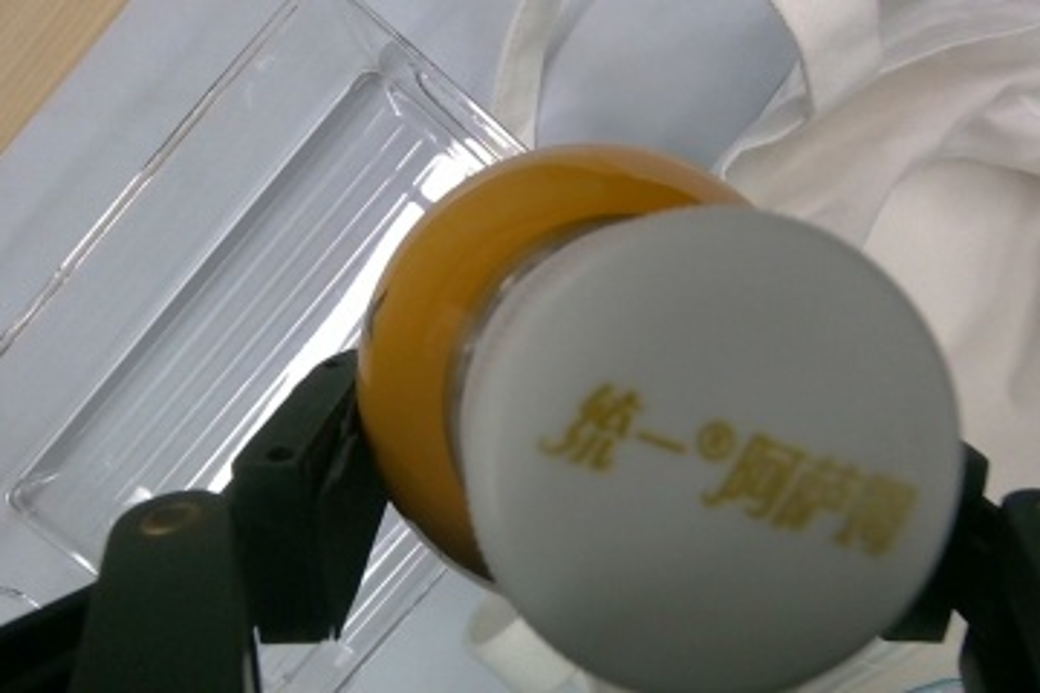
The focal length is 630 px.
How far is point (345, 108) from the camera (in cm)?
26.7
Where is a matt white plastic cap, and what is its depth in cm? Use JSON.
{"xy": [709, 428], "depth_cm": 5.0}
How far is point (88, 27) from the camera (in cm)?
25.8
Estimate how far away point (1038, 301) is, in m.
0.283
